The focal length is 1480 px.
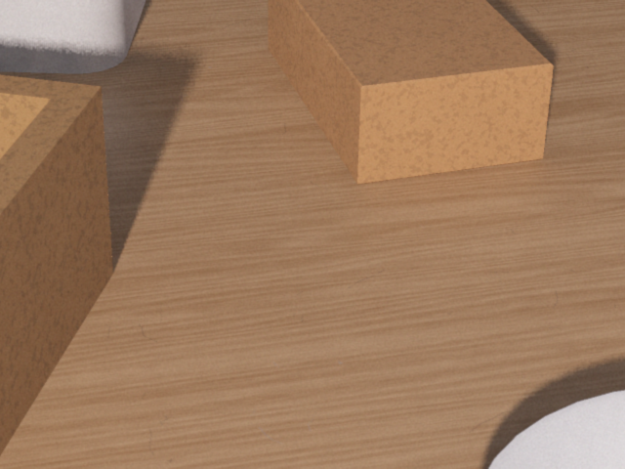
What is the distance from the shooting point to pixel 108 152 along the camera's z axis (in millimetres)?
611

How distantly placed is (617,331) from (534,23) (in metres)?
0.263

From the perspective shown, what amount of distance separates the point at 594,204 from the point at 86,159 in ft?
0.682

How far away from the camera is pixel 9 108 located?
49.1 cm

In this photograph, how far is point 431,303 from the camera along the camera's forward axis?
1.709 feet

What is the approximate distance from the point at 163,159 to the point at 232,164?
0.095 feet

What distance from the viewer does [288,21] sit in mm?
658

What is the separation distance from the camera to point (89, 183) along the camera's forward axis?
19.48 inches

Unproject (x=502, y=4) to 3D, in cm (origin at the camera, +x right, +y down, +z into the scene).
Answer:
(9.7, -11.7, 75.3)

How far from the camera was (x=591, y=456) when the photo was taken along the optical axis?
0.431m

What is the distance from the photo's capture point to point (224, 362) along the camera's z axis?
48.9 cm

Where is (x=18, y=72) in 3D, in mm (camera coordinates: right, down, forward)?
(-135, -74, 675)

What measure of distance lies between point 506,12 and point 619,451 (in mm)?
356

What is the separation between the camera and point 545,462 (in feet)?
1.391

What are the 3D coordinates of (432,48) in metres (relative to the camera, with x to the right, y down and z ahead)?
(0.049, -0.075, 0.600)

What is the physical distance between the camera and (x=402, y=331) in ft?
1.660
